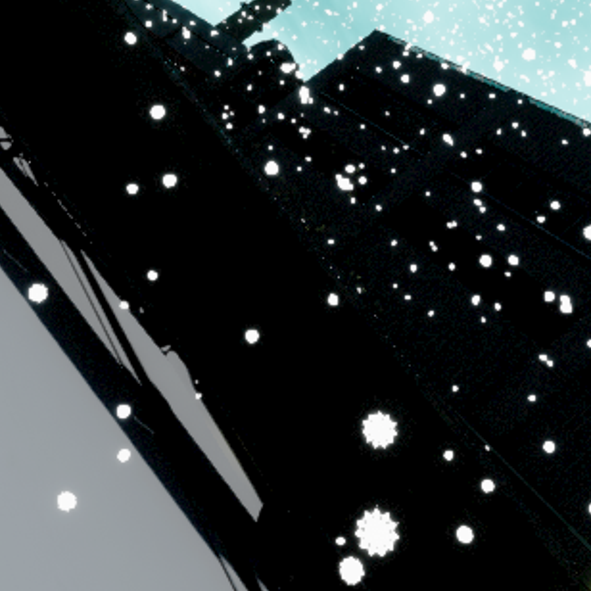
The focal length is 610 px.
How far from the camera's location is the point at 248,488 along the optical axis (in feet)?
55.9

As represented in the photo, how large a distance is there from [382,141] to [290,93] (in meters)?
5.88

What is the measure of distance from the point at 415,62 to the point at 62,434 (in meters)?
22.6

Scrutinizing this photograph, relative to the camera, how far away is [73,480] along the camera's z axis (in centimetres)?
681

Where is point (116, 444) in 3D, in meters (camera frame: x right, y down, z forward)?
(-2.54, 2.03, 8.89)

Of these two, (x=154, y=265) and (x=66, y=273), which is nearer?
(x=154, y=265)

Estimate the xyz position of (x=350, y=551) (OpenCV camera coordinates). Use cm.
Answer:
(81, 378, 981)

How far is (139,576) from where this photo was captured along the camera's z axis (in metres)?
6.73

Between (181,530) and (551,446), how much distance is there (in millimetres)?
6229

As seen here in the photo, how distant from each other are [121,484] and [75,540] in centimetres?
205

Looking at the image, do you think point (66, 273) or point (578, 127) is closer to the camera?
point (66, 273)

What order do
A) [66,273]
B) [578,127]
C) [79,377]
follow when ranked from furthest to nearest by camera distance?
1. [578,127]
2. [66,273]
3. [79,377]

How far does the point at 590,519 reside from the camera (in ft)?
47.3

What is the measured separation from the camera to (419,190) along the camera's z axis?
69.7ft

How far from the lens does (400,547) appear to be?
32.4 ft

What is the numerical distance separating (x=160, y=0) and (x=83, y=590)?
3932cm

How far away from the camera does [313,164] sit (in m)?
23.9

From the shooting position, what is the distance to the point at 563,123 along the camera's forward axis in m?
20.6

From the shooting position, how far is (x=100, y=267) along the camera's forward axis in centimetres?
1660

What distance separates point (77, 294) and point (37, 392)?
6.00 meters

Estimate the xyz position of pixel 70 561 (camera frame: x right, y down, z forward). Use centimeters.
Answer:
(-199, 229, 565)

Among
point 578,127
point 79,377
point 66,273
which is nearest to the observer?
point 79,377
